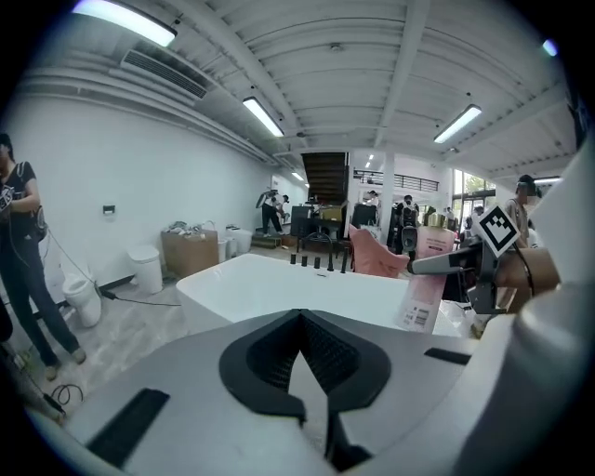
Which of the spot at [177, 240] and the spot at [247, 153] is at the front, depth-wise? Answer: spot at [177, 240]
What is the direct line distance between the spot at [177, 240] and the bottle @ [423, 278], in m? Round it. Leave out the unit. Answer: 2.4
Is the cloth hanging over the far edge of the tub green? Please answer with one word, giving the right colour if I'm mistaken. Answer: Pink
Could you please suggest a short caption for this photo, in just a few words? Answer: Gripper working in a bathroom-fixture workspace
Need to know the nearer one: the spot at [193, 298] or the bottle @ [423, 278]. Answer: bottle @ [423, 278]
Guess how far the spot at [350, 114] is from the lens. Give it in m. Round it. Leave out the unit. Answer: 2.1
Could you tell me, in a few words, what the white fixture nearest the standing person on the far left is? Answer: A white toilet
